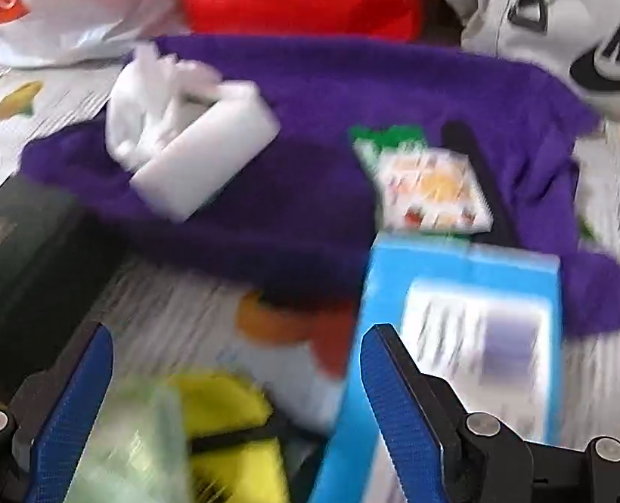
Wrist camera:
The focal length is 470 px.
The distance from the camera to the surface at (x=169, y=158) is 247mm.
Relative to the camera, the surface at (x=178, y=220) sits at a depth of 247mm.
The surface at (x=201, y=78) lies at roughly 334mm from the camera.
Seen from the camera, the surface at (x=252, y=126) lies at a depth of 254mm.
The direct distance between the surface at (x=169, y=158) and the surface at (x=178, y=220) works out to 35mm.
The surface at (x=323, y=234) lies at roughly 272mm from the camera.
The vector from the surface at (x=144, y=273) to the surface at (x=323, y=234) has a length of 110mm.
